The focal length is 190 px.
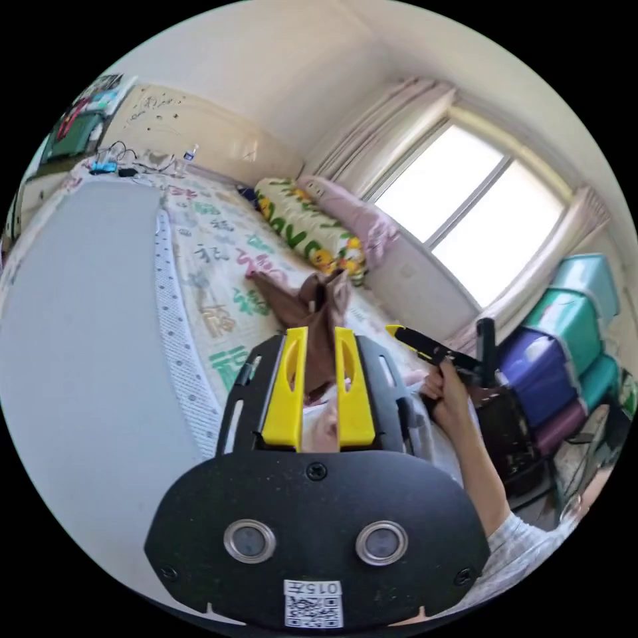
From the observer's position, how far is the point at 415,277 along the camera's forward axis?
4.255 ft

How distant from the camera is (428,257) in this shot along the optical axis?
48.78 inches

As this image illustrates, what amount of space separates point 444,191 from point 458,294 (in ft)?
3.124

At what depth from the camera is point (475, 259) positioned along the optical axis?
115.2 centimetres

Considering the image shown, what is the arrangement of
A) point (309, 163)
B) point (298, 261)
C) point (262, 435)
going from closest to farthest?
1. point (262, 435)
2. point (298, 261)
3. point (309, 163)

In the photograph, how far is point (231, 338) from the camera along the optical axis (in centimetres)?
36.3

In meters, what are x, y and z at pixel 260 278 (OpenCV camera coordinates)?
(-0.187, -0.136, 0.532)

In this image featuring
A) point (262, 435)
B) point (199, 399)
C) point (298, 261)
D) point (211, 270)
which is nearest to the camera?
point (262, 435)

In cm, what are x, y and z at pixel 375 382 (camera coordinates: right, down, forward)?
(2.4, 2.7, 8.1)

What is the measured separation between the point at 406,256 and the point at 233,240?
121.5cm

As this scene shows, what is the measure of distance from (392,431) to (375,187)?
200.5cm

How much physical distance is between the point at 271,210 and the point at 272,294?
87.4 cm

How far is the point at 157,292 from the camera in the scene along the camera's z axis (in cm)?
29.2

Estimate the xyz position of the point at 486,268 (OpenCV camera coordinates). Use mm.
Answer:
(1314, -448, 1108)

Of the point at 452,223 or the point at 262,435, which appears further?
the point at 452,223

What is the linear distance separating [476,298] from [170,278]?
178.1 centimetres

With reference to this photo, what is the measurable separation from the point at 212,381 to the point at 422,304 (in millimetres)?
1406

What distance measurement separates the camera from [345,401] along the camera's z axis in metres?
0.074

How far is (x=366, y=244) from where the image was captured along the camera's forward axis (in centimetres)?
105.3

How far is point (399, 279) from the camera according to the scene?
1.357 metres

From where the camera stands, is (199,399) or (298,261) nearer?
(199,399)

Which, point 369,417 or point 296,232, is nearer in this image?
point 369,417

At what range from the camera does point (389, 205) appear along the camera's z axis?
1.497m
